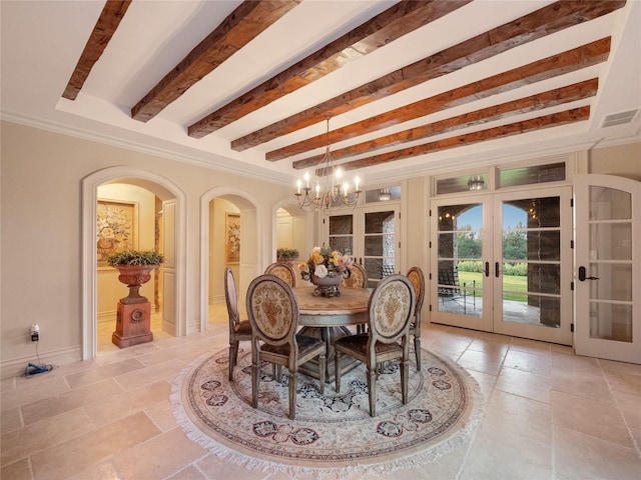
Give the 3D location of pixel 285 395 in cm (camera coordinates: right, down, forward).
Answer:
(-29, 131, 239)

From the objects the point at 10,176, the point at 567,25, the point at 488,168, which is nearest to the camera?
the point at 567,25

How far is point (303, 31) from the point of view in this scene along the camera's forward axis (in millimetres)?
1882

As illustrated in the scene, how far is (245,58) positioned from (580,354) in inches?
182

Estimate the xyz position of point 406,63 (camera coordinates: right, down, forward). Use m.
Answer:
(0.67, -1.38, 2.21)

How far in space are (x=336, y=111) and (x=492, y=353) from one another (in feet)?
10.7

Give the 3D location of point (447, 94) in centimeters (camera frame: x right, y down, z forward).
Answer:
(116, -133, 260)

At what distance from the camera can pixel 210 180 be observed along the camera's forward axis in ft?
14.0

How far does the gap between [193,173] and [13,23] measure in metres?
2.47

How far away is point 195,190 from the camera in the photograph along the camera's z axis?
13.5 feet

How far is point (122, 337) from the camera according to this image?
11.5ft

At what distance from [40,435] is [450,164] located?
5.12 meters

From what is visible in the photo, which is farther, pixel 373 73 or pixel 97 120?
pixel 97 120

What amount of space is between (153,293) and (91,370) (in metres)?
2.68

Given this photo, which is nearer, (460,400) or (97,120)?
(460,400)

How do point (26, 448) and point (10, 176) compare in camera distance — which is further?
point (10, 176)

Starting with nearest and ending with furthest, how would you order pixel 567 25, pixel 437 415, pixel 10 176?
pixel 567 25 → pixel 437 415 → pixel 10 176

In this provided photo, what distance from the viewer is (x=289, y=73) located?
2.23 m

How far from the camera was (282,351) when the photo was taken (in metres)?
2.17

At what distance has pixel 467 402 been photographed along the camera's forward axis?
2.30 meters

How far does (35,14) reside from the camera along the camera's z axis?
1.56m

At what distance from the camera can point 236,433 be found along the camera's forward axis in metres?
1.91

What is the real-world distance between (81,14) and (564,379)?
4.56 metres
